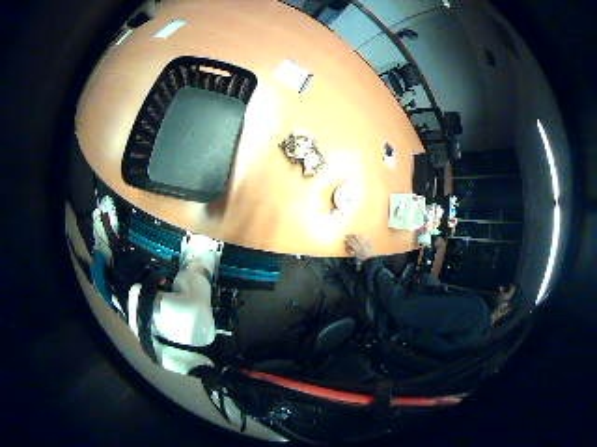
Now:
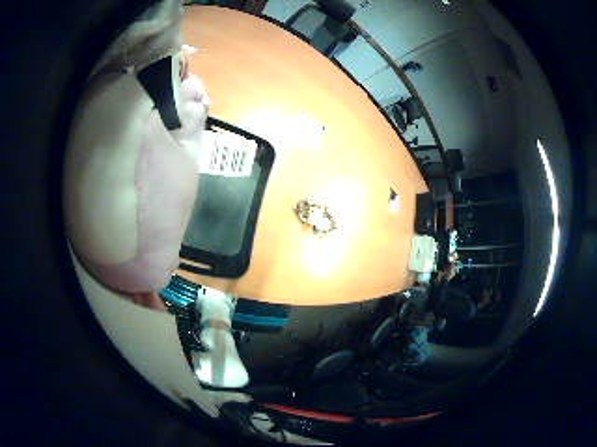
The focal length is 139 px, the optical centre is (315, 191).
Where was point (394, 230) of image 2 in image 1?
[391, 184]
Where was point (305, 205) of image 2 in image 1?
[290, 138]
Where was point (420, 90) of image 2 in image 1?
[417, 59]
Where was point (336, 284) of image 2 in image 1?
[329, 233]
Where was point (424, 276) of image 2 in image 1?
[424, 237]
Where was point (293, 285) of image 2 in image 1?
[281, 229]
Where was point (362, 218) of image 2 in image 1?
[355, 165]
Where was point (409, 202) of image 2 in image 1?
[406, 160]
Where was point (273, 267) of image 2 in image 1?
[257, 206]
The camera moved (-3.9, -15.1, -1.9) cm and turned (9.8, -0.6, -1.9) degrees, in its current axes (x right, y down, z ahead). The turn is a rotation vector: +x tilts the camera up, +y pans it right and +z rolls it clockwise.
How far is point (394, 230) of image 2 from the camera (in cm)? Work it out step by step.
Same point in image 1: (391, 184)
Lens distortion: too large to triangulate
Depth ~ 90.4 cm
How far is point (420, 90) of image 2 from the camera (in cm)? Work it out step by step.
Same point in image 1: (417, 59)
Lens distortion: too large to triangulate
Depth ~ 176.3 cm
